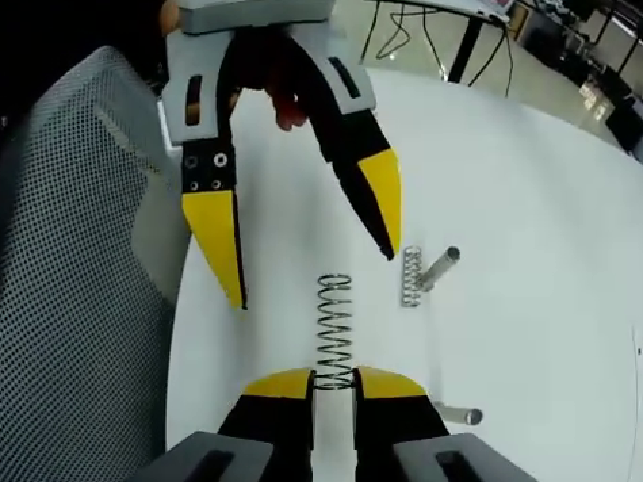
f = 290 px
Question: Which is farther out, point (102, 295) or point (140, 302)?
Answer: Point (140, 302)

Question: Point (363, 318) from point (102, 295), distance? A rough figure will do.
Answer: 21 cm

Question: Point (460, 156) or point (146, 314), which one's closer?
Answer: Point (146, 314)

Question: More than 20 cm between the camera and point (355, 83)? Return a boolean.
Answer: False

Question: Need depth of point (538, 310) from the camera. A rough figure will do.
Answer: 22 cm

